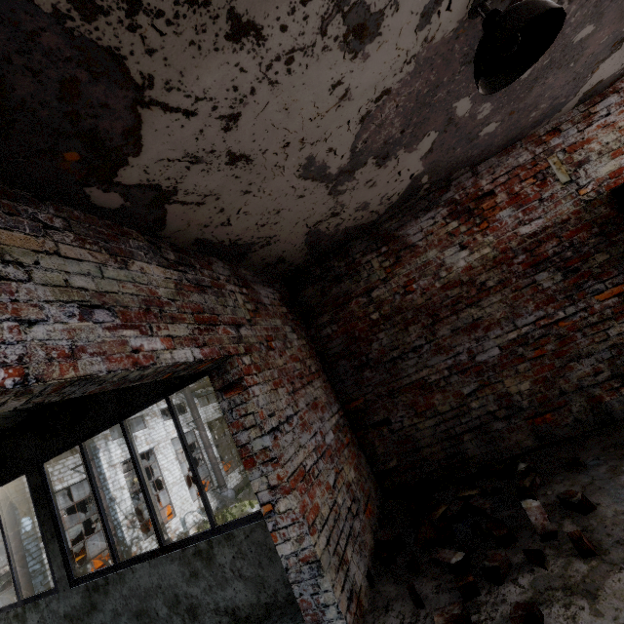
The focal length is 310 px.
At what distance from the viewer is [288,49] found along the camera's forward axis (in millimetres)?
1481

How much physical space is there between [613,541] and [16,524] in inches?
839

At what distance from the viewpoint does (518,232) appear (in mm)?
3652

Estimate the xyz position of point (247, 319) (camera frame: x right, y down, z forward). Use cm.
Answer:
(-62, 7, 299)

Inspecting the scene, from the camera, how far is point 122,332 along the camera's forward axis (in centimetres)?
166

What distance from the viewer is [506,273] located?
3.67m

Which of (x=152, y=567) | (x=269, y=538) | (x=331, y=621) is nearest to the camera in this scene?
(x=331, y=621)

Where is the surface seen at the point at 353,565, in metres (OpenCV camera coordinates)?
(0.34, 2.07, 2.55)

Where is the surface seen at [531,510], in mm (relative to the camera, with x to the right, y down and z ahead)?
(1689, 1524, 2396)

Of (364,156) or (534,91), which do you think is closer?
(364,156)

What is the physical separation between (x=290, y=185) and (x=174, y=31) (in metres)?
1.32

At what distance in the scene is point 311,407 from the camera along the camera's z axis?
3314 millimetres

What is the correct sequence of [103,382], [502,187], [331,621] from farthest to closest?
[502,187] → [331,621] → [103,382]

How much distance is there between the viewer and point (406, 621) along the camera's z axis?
2.16m

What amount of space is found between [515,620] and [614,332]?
3.01 m

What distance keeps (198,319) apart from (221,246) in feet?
2.87

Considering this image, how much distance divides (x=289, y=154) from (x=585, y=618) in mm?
3220

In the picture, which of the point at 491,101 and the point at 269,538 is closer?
the point at 491,101

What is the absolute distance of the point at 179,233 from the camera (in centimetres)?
243

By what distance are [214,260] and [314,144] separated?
1416mm

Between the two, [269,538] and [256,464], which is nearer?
[256,464]

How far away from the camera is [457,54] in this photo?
199 centimetres

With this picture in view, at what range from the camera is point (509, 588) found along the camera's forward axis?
204cm
